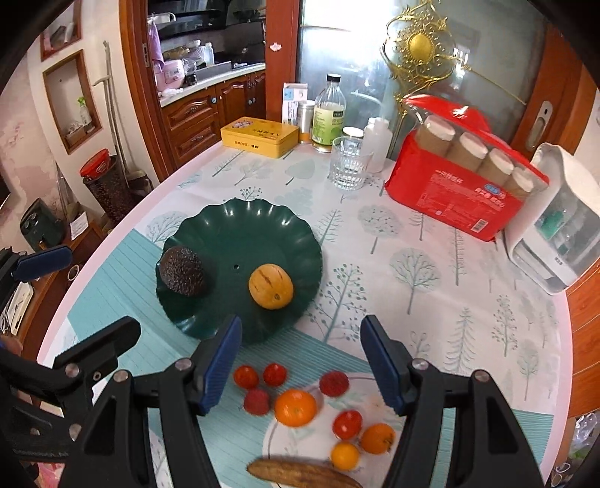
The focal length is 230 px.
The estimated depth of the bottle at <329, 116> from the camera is 0.442 m.
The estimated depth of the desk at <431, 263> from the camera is 0.352 m.
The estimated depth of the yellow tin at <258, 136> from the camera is 0.471 m.
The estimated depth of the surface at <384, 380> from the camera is 0.079 m.
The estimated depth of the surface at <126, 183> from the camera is 1.025 m.
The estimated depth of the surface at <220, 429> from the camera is 0.202 m.
